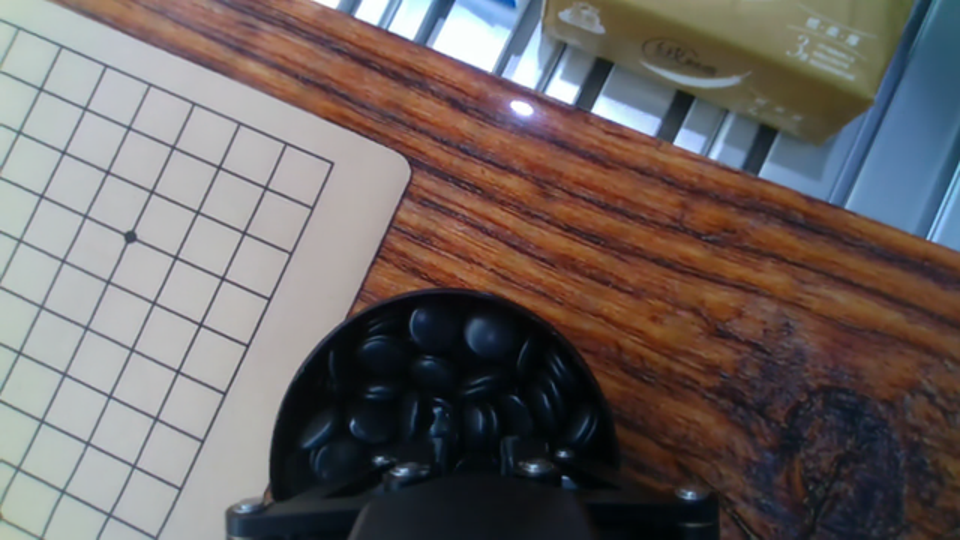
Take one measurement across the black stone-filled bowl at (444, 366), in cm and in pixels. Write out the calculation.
Actual span ~ 11.5 cm
Opposite edges: (282, 402), (588, 372)
Span in the image = sqrt((588 - 282)**2 + (402 - 372)**2) = 307 px
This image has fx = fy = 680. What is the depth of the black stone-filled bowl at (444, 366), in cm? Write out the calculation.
Depth = focal length * actual span / span in the image = 680 * 11.5 / 307 = 25.5 cm
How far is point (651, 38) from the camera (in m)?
0.271
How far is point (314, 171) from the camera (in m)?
0.310
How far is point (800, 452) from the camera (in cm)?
28.9
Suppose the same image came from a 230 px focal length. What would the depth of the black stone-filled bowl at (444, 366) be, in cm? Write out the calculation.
Depth = focal length * actual span / span in the image = 230 * 11.5 / 307 = 8.6 cm
